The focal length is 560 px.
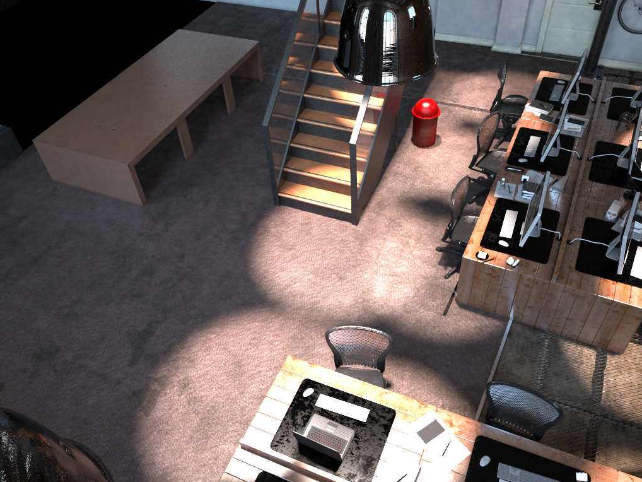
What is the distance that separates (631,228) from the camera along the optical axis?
5.39m

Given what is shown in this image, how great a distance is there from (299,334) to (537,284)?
2518mm

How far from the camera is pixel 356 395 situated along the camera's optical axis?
471cm

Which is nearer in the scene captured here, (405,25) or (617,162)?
(405,25)

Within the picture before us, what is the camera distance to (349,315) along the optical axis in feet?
20.5

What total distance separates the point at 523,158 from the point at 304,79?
9.79 feet

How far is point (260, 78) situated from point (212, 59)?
3.48ft

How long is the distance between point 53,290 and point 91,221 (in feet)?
3.99

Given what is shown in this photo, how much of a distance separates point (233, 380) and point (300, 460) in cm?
160

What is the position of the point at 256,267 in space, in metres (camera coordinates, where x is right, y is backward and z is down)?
(-0.78, -6.83, 0.32)

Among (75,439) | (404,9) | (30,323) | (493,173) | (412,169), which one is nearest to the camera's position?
(404,9)

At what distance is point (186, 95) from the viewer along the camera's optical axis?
8.39 m

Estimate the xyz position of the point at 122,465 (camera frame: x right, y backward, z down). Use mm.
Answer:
(-1834, -5173, 2073)

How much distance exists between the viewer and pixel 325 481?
13.9ft

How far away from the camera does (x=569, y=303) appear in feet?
18.2

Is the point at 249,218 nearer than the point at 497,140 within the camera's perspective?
Yes

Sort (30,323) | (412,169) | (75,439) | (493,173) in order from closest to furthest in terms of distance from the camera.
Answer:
1. (75,439)
2. (30,323)
3. (493,173)
4. (412,169)

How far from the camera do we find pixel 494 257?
5.73 m

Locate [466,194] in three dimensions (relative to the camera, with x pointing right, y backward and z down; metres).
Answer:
(1.66, -6.35, -0.53)

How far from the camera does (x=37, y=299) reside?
263 inches

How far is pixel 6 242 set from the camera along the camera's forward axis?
742 cm

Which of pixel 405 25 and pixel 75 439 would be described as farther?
pixel 75 439

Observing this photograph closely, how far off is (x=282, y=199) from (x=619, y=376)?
445 centimetres
